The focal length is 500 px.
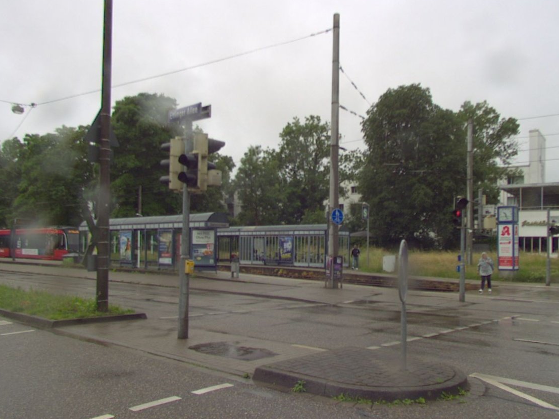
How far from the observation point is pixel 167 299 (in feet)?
50.9

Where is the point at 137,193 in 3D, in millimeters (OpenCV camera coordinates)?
(-17482, -1933, 61793)

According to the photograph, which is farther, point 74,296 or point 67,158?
point 67,158

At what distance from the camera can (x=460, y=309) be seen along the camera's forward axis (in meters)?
14.3

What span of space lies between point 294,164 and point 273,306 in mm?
63065

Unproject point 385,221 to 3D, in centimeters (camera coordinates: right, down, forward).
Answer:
(1099, 122, 5261)

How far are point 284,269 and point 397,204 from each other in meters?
22.9

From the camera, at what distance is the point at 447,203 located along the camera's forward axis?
50749mm

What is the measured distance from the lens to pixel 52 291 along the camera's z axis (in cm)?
1125

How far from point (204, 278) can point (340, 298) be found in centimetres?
892

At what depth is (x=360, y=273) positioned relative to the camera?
31.8 m

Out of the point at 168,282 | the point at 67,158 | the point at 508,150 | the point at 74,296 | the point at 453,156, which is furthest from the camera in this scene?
the point at 67,158

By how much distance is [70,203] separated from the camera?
212ft

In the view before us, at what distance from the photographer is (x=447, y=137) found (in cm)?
5173

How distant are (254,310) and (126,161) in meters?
46.2

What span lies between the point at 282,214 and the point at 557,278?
49039 mm

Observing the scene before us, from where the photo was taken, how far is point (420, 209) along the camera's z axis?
50071mm

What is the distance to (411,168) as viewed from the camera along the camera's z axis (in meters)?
53.8

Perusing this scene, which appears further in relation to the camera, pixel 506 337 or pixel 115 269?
pixel 115 269

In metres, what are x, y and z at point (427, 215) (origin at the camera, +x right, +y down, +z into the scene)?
(15.23, 0.66, 51.87)

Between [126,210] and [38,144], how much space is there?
2491cm

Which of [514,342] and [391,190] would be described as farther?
[391,190]

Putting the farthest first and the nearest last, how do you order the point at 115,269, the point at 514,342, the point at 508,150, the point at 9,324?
the point at 508,150 > the point at 115,269 > the point at 514,342 > the point at 9,324
